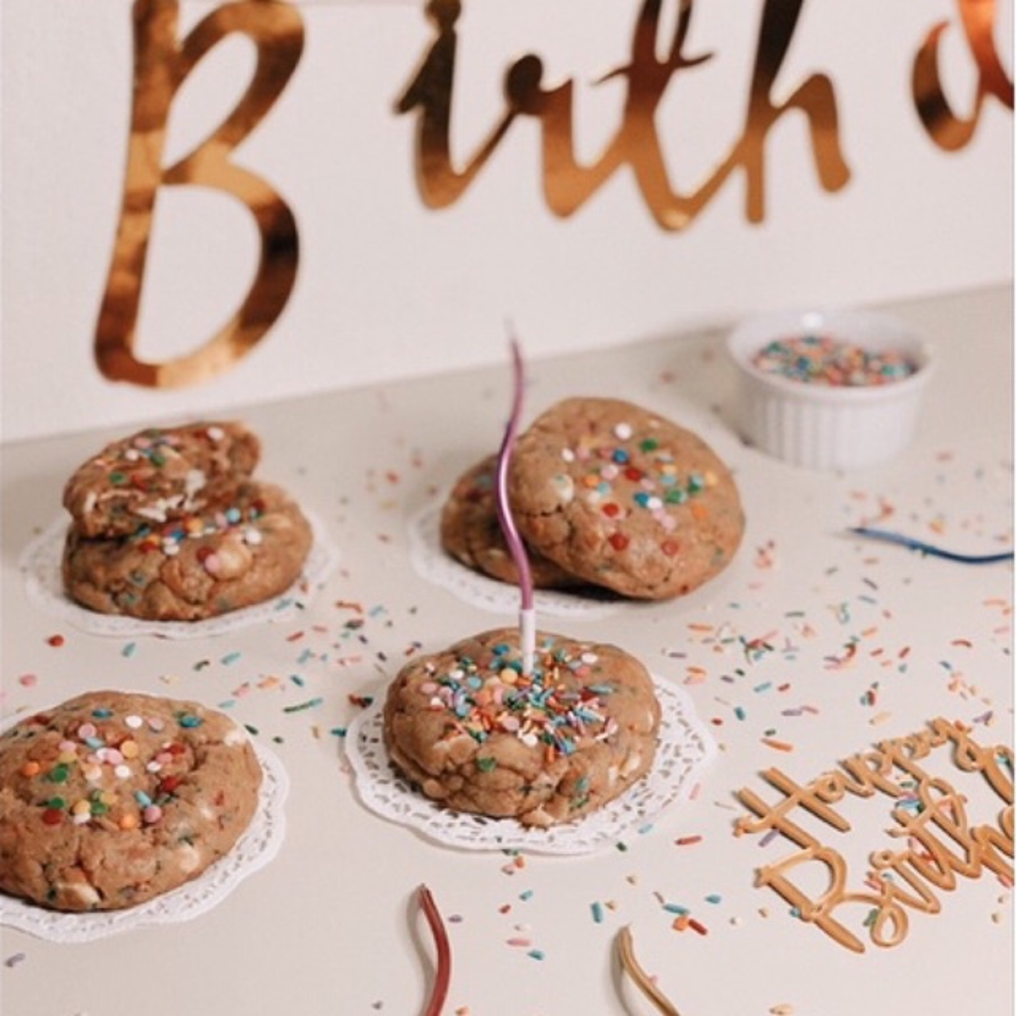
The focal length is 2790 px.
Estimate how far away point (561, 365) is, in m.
1.197
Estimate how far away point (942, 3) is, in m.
1.216
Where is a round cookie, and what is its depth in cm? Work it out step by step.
Location: (524, 727)
Opposite edges: (384, 727), (658, 727)
Span in pixels = 658 - 384 = 274 px
Actual span ~ 8.8 cm
Distance = focal length * actual span / span in pixels = 2790 * 8.8 / 274 = 89.6 cm
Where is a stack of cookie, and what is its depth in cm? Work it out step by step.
Location: (604, 504)
Opposite edges: (445, 504), (740, 504)
Span in pixels = 740 - 445 = 295 px
Actual span ~ 10.6 cm
Distance = focal length * actual span / span in pixels = 2790 * 10.6 / 295 = 100.3 cm
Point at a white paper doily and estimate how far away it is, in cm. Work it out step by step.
Location: (511, 834)
Opposite edges: (362, 802), (696, 777)
Span in pixels = sqrt((696 - 362)**2 + (802 - 777)**2) = 335 px
Actual span ~ 10.8 cm
Distance = focal length * actual span / span in pixels = 2790 * 10.8 / 335 = 89.9 cm
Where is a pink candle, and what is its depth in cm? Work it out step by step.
Location: (510, 523)
Opposite edges: (513, 338), (526, 672)
Span in pixels = sqrt((526 - 513)**2 + (672 - 338)**2) = 334 px
Actual span ~ 10.9 cm
Distance = focal length * actual span / span in pixels = 2790 * 10.9 / 334 = 91.1 cm
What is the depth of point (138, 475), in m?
0.999
